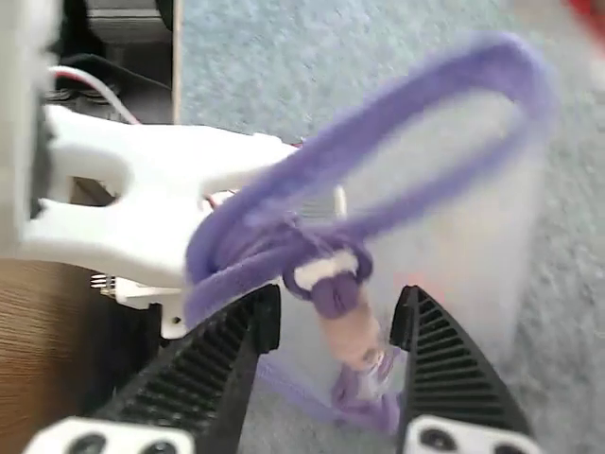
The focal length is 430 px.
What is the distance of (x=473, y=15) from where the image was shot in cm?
37.4

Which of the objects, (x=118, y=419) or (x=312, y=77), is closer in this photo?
(x=118, y=419)

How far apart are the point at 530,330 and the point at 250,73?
11.59 inches

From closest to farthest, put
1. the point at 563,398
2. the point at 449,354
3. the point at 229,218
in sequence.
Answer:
1. the point at 449,354
2. the point at 229,218
3. the point at 563,398

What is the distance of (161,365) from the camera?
90mm

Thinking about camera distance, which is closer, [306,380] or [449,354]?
[449,354]

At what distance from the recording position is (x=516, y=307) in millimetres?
298

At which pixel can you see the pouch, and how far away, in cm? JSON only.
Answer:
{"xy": [472, 236], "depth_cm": 31.7}

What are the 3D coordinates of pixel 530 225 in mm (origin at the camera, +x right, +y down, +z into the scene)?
(160, -1, 313)

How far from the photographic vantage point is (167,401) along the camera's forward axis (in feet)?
0.268

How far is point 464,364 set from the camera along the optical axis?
0.094 m

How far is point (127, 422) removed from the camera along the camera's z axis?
2.93 inches

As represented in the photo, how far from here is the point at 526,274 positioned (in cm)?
30.3

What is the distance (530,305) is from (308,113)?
0.221 meters

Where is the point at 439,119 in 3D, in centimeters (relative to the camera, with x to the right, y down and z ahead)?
(10.5, -8.8, 35.1)

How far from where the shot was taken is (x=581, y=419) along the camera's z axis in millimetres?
274

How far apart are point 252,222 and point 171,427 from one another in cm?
6.5

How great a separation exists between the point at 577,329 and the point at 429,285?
0.100m
